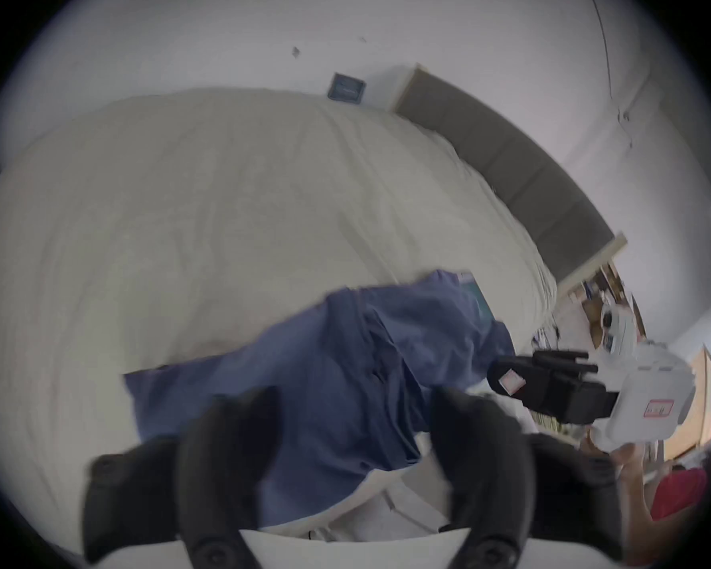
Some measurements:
- range to the spot at pixel (170, 192): 0.22 m
- the spot at pixel (324, 457) camera distance: 0.15 m
- the spot at pixel (355, 186) z-depth: 0.39 m
- Distance (the spot at pixel (170, 192), the spot at pixel (314, 393)): 0.31 m
- range to the spot at pixel (473, 132): 0.69 m
- lens-to-spot at pixel (314, 393) distance: 0.18 m
